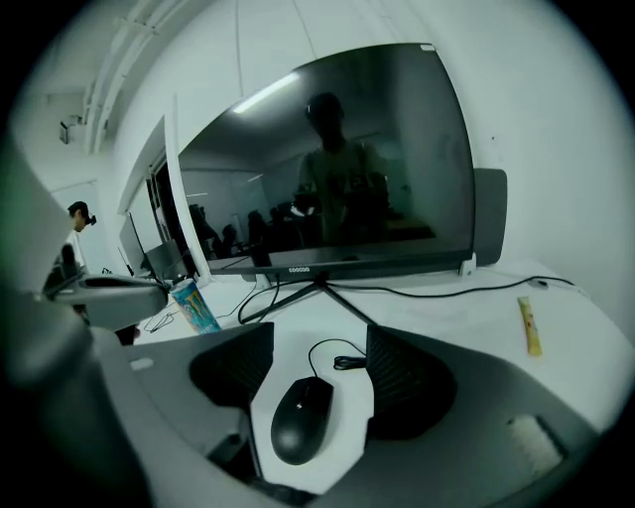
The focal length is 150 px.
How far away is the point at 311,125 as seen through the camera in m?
0.186

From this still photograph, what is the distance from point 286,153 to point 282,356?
0.341 m

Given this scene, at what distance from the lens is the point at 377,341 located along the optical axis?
0.245 ft

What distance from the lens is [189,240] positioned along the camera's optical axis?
0.627 m

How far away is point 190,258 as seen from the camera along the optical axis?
658 mm

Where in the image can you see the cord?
[344, 362]

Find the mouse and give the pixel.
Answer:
(300, 422)

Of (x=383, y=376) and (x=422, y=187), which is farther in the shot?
(x=422, y=187)

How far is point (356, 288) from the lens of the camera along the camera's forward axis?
35.6 cm

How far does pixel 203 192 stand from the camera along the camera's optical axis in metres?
0.293

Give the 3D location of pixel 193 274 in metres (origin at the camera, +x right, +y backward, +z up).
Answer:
(-0.617, -0.605, -0.112)

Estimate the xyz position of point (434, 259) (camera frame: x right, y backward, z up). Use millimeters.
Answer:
(183, -207, -13)

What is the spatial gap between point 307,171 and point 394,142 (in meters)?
0.134

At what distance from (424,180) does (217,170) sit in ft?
1.248

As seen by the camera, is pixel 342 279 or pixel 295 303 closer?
pixel 295 303

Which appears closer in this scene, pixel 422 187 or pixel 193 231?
pixel 422 187

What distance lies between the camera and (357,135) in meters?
0.176

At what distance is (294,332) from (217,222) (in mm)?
300

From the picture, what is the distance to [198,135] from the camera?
240 mm
